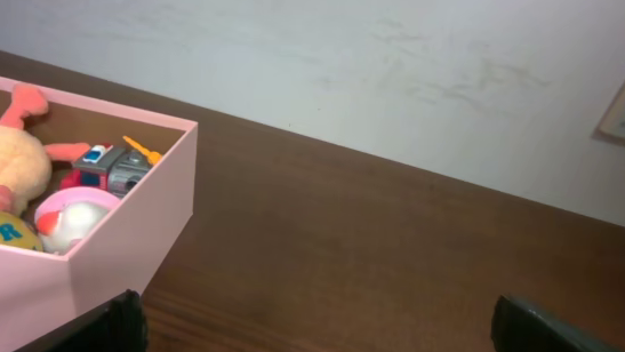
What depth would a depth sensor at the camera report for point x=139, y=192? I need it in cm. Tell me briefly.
Around 24 centimeters.
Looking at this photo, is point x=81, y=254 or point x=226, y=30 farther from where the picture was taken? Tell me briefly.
Point x=226, y=30 is more distant.
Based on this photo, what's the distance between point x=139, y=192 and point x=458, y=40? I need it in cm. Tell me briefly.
About 47 centimeters, straight-line.
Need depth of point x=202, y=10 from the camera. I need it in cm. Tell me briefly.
It's roughly 58 centimeters from the lens.
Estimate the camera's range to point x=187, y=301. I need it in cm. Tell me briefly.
Estimated at 30 centimeters.
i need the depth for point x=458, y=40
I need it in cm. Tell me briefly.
52 centimeters or so.
